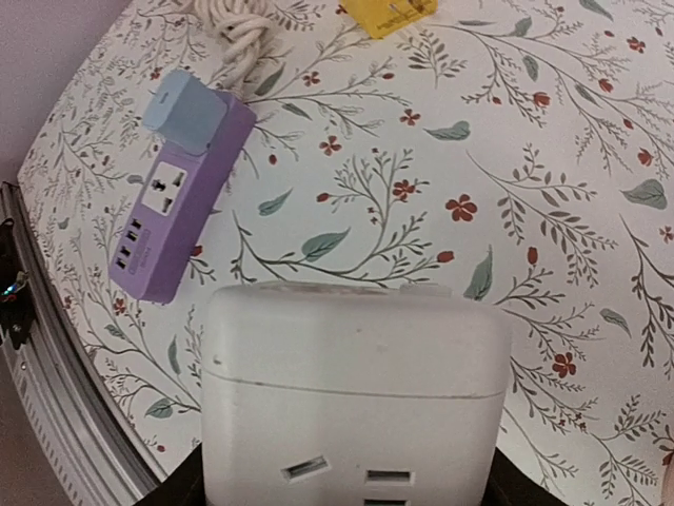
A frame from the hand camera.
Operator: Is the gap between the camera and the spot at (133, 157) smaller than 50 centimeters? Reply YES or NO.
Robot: YES
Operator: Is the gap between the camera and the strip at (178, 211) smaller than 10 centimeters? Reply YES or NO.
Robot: NO
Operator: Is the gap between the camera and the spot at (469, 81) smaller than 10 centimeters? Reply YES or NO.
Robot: NO
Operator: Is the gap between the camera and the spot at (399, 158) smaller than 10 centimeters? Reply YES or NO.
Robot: NO
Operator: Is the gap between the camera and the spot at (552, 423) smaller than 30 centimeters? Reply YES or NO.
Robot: YES
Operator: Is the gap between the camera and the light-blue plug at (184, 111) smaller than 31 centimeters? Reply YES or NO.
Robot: YES
